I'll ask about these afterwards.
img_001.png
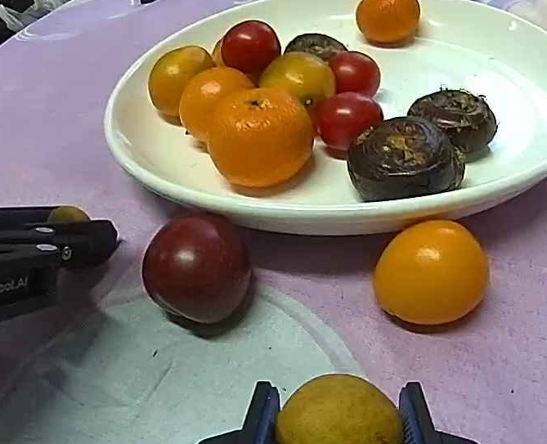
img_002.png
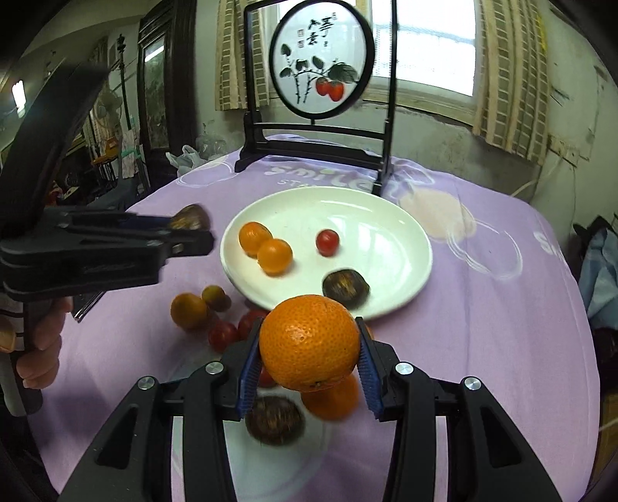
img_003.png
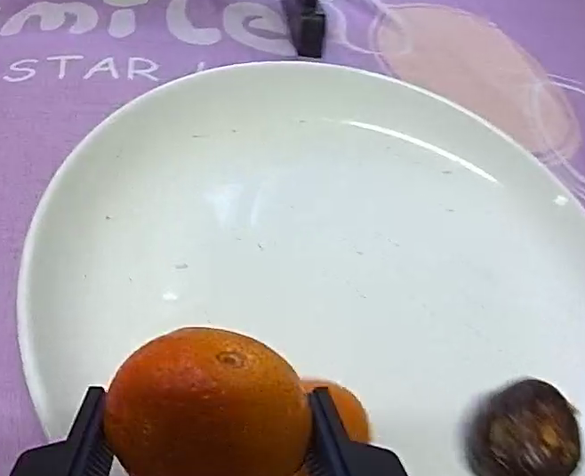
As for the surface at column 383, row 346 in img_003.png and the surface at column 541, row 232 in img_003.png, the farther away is the surface at column 541, row 232 in img_003.png.
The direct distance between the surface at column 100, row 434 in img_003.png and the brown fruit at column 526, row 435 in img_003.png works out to 141mm.
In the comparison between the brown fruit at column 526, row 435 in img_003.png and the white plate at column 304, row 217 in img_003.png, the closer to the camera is the brown fruit.
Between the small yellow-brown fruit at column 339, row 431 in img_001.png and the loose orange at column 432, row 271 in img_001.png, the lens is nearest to the small yellow-brown fruit.
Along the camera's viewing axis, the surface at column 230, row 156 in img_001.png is 205mm out.
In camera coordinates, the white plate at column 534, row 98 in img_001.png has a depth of 247mm.
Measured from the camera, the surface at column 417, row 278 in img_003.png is 235mm away.
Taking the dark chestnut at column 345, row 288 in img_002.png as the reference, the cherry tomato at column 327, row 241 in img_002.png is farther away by 62mm.
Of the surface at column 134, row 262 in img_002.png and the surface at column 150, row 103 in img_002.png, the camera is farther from the surface at column 150, row 103 in img_002.png.
